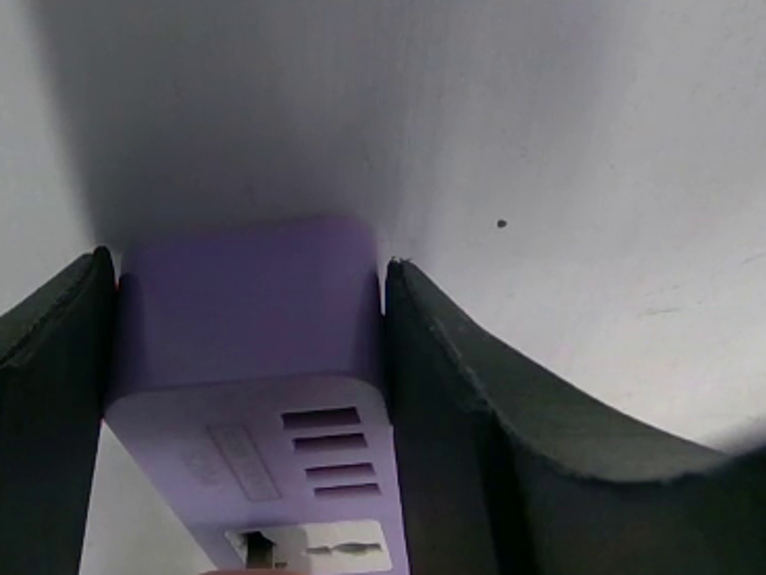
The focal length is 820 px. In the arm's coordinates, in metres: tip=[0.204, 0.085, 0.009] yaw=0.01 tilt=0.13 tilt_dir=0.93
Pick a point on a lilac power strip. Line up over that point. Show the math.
Lilac power strip: at (244, 396)
Spot straight below the gripper: (254, 275)
Gap right in the picture ≈ -0.002 m
Gap up in the picture ≈ 0.002 m
Picture right, in the arm's axes = (cos(yaw), sin(yaw)) = (cos(0.01), sin(0.01)) = (1.000, 0.010)
Picture up, in the arm's axes = (-sin(yaw), cos(yaw)) = (-0.010, 1.000)
Move = gap right × picture right + gap up × picture up = -0.002 × (1.000, 0.010) + 0.002 × (-0.010, 1.000) = (-0.002, 0.002) m
New position = tip + move = (0.204, 0.085) + (-0.002, 0.002) = (0.202, 0.087) m
Length of the move = √((-0.002)² + 0.002²) = 0.003 m
Lined up before moving (within 0.02 m)? 0.003 < 0.02, so yes
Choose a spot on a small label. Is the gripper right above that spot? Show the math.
Small label: at (236, 444)
Spot straight below the gripper: (254, 275)
Gap right in the picture ≈ -0.004 m
Gap up in the picture ≈ -0.015 m
Picture right, in the arm's axes = (cos(yaw), sin(yaw)) = (cos(0.01), sin(0.01)) = (1.000, 0.010)
Picture up, in the arm's axes = (-sin(yaw), cos(yaw)) = (-0.010, 1.000)
Move = gap right × picture right + gap up × picture up = -0.004 × (1.000, 0.010) + (-0.015) × (-0.010, 1.000) = (-0.004, -0.015) m
New position = tip + move = (0.204, 0.085) + (-0.004, -0.015) = (0.200, 0.070) m
Length of the move = √((-0.004)² + (-0.015)²) = 0.016 m
Lined up (within 0.02 m)? 0.016 < 0.02, so yes
